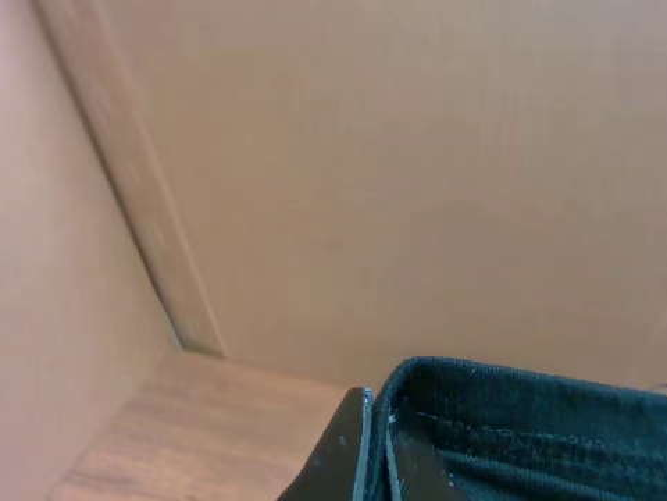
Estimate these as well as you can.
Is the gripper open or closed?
Mostly closed, on the fabric
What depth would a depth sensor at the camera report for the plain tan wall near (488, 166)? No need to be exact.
20 inches
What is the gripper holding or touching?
It is touching a dark teal piece of fabric with a stitched seam.
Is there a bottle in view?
No, there isn't one.
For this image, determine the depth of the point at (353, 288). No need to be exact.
26 inches
